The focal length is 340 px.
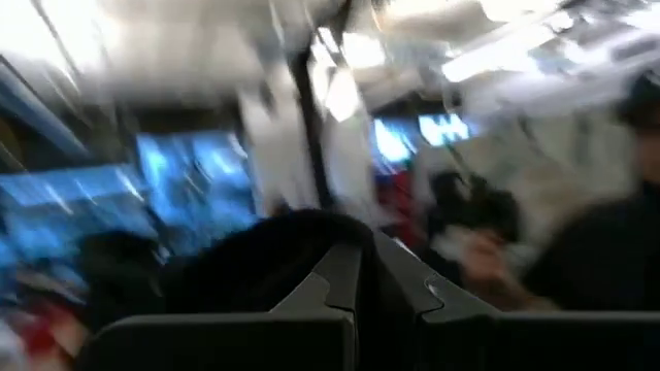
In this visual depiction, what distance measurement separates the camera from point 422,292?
65 millimetres

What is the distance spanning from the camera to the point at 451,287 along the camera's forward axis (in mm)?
67

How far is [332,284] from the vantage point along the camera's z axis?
0.225 ft

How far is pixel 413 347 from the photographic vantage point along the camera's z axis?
0.202 ft

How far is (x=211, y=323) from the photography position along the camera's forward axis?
3.5 cm

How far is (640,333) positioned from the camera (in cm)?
3.5

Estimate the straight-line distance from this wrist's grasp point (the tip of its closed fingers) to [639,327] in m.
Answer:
0.078

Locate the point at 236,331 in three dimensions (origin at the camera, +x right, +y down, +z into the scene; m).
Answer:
(-0.010, 0.015, 0.035)

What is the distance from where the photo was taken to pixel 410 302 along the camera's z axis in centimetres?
6.2

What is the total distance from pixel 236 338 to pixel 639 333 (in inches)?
1.68

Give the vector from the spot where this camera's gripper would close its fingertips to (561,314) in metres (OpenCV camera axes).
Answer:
(0.015, -0.005, -0.074)

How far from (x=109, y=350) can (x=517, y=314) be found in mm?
45

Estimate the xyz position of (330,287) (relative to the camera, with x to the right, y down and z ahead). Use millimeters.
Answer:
(-1, 20, 68)

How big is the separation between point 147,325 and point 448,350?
0.127 feet

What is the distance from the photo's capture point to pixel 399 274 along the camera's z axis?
74 mm

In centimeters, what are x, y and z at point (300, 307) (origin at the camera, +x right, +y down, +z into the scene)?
(-0.6, 2.1, 6.0)

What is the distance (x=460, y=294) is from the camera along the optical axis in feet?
0.211

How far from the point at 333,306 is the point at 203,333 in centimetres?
2.9
